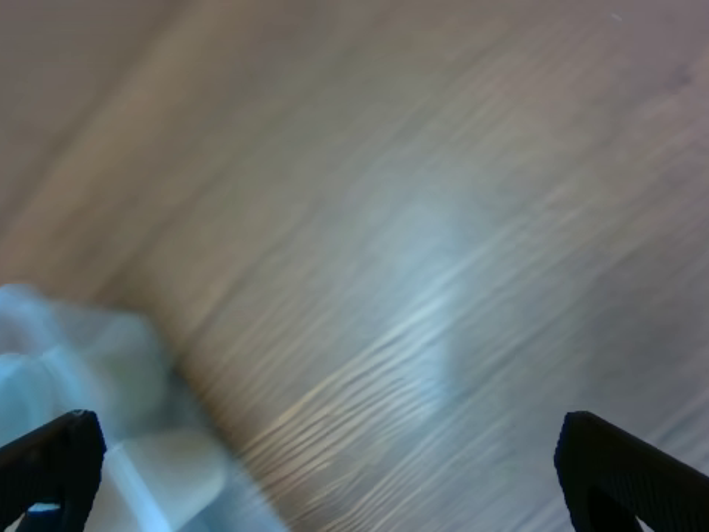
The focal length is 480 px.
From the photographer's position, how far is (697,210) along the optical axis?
1.083 ft

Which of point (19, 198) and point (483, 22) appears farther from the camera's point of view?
point (19, 198)

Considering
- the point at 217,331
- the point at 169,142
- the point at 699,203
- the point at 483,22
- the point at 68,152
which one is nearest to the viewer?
the point at 699,203

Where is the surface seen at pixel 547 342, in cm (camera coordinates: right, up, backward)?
(13.6, -5.4, -35.0)

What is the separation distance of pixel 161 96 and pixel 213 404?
0.979 ft

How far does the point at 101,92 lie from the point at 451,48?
13.91 inches

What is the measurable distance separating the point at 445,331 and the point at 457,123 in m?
0.16

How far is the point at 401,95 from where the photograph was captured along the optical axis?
39.1 centimetres

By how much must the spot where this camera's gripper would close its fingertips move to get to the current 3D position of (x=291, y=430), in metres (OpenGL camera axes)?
(-0.046, -0.103, -0.303)

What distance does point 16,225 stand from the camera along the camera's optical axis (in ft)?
1.64

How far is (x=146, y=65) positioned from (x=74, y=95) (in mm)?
83

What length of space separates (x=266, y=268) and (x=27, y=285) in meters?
0.29

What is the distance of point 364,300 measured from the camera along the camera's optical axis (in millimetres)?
388

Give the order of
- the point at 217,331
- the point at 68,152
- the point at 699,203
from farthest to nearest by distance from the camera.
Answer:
the point at 68,152 > the point at 217,331 > the point at 699,203

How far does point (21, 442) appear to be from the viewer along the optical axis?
72 millimetres

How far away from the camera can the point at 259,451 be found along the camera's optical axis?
404 millimetres

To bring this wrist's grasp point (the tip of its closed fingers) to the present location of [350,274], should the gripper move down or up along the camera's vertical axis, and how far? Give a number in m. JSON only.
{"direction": "up", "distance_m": 0.028}

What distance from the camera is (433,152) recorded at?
0.38 metres

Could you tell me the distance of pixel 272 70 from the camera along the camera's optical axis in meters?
0.42

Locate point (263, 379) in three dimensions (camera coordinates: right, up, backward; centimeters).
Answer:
(-7.8, -9.7, -40.8)

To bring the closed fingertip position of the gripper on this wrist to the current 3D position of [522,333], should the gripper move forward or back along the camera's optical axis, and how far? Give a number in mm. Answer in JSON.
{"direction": "forward", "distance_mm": 260}

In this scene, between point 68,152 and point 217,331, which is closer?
point 217,331

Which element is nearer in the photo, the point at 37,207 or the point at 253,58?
the point at 253,58

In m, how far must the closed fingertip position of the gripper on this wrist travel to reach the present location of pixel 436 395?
0.29

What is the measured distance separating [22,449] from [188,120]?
1.397 feet

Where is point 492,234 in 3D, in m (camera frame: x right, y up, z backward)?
(0.102, 0.024, -0.365)

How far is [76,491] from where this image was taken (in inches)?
3.39
